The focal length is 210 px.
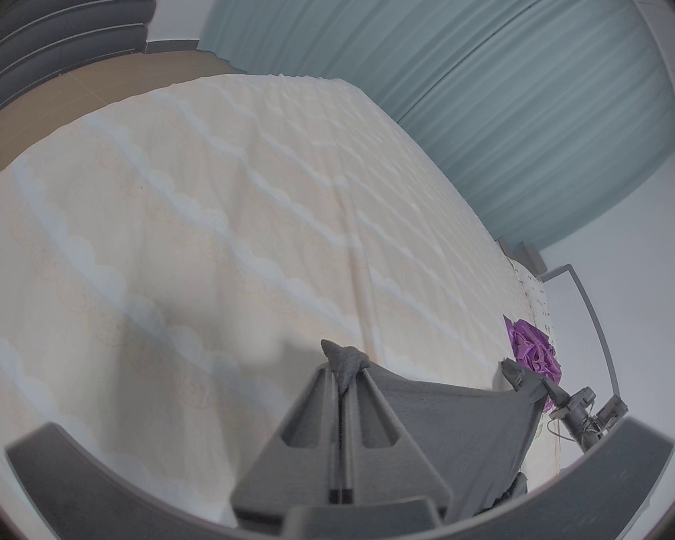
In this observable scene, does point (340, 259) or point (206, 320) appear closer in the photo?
point (206, 320)

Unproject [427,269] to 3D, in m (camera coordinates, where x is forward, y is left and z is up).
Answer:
(0.307, -0.139, 0.000)

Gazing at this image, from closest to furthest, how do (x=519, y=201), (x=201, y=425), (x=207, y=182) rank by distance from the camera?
(x=201, y=425), (x=207, y=182), (x=519, y=201)

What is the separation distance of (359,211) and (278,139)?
0.141m

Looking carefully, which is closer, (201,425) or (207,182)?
(201,425)

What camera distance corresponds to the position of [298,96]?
32.7 cm

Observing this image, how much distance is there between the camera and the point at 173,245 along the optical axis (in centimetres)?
11.4

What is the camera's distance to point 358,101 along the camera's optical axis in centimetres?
63.4

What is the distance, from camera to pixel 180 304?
0.104 metres

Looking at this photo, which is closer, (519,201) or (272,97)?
(272,97)

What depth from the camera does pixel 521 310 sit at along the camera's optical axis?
2.725 feet

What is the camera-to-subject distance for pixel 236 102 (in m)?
0.204

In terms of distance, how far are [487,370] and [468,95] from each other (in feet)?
4.893

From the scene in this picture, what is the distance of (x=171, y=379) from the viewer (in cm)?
8.5

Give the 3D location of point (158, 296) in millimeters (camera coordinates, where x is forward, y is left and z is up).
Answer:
(97, 103, -16)

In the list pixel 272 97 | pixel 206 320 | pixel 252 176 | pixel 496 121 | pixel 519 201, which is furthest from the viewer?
pixel 519 201

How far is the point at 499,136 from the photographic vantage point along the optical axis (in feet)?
3.297

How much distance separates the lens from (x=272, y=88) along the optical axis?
0.281 meters

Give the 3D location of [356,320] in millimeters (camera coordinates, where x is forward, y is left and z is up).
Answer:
(181, -17, -45)

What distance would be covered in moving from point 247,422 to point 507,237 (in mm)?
2170

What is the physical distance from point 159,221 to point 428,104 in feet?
4.982

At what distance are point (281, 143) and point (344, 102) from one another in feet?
1.466

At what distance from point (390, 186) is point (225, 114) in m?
0.300
